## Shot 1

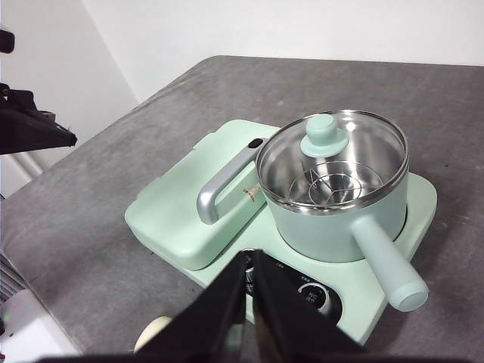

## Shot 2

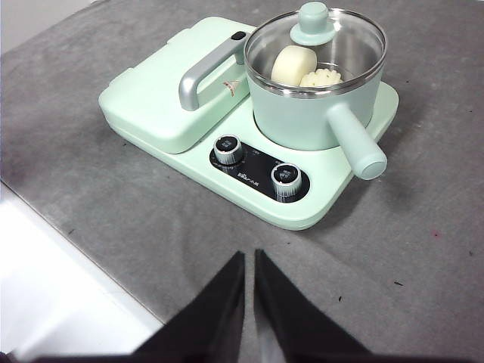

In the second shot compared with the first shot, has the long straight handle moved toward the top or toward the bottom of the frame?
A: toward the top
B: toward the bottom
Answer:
A
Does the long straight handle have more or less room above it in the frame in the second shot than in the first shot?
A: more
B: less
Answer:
B
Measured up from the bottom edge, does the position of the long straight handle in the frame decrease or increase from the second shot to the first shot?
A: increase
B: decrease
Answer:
B
